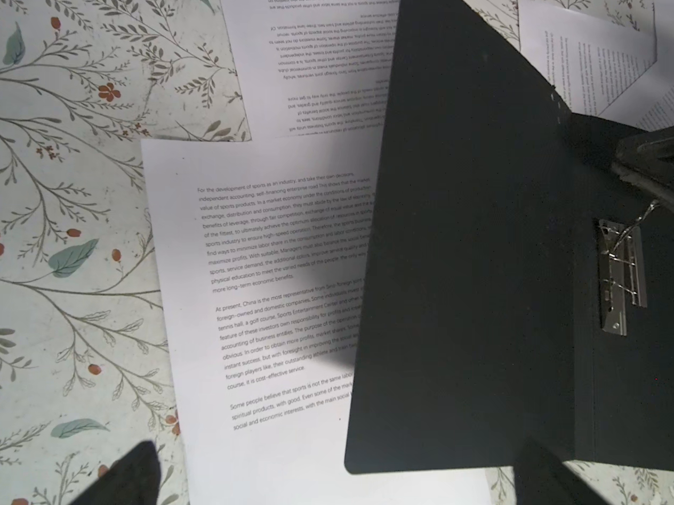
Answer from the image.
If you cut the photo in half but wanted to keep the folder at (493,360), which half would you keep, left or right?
right
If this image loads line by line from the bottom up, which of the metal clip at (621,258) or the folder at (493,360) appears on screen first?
the folder
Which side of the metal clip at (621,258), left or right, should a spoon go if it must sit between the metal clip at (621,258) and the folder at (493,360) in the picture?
left
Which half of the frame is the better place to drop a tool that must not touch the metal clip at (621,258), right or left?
left
